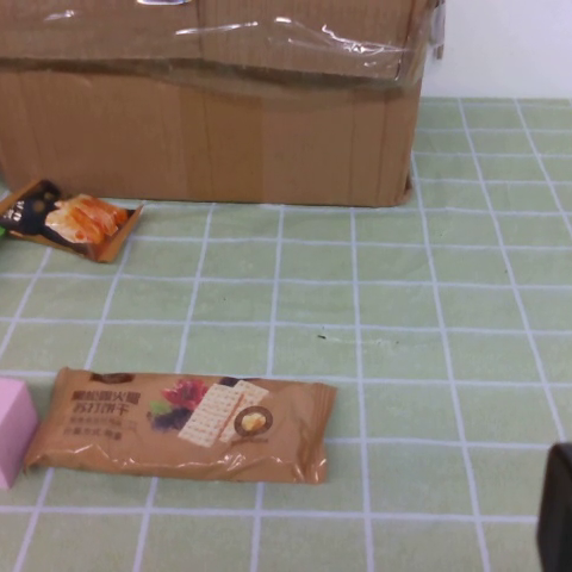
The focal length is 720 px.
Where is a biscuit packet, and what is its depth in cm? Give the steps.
Pixel: (201, 428)
Edge pixels: (45, 418), (323, 434)
Apparent size = √((323 − 45)² + (434 − 418)²) = 278 px
Real size ≈ 12.7 cm
Distance = focal length × real size / apparent size = 720 × 12.7 / 278 = 32.9 cm
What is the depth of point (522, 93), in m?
0.63
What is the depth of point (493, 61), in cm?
61.0
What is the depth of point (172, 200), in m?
0.50
